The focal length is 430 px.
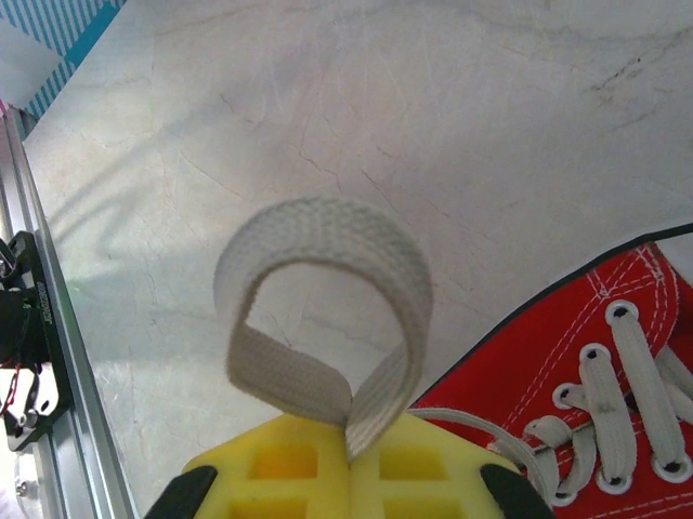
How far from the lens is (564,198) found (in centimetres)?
18.9

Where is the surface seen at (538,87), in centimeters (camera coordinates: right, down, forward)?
(9.7, -8.5, 20.7)

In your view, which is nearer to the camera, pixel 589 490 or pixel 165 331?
pixel 589 490

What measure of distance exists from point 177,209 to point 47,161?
23.0cm

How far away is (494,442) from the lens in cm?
13.1

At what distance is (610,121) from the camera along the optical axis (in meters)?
0.19

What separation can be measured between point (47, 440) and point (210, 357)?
176 millimetres

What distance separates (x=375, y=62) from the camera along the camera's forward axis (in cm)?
26.1

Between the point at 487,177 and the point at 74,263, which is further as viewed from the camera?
the point at 74,263

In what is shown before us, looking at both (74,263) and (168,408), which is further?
(74,263)

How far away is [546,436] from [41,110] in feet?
2.17

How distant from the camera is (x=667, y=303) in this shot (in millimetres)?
130

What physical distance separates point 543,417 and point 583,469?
0.02 metres

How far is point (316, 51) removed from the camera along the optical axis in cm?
28.7

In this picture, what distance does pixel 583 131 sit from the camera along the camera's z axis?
0.19 m

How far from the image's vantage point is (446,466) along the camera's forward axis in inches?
2.60

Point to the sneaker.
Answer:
[541,346]

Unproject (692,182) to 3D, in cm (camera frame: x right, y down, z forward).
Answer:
(13.9, -3.1, 16.7)
